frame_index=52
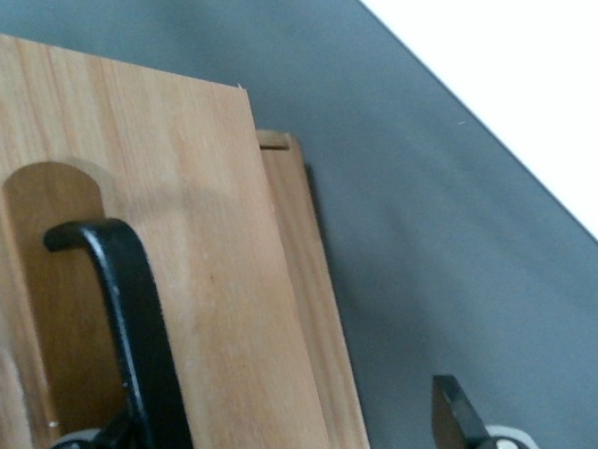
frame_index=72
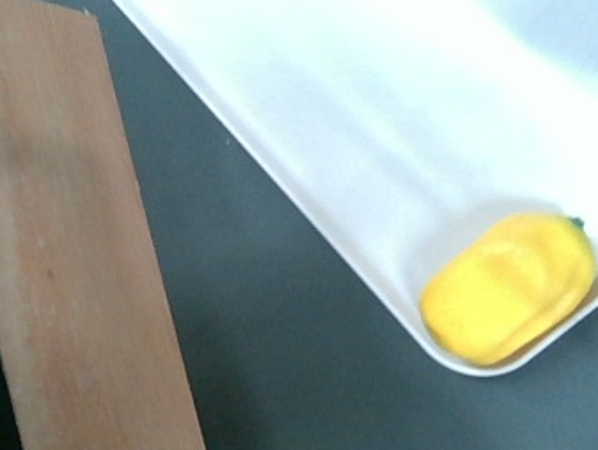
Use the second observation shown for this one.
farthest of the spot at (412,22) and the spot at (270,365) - The spot at (270,365)
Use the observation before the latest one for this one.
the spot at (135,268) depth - 12.1 cm
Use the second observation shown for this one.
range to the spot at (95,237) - 21.7 cm
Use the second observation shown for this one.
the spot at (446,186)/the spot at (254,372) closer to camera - The spot at (446,186)
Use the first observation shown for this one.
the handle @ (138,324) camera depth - 11.7 cm
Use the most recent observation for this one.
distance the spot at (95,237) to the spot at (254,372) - 20.9 cm
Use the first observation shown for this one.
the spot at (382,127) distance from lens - 35.5 cm
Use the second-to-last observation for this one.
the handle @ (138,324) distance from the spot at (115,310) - 0.7 cm
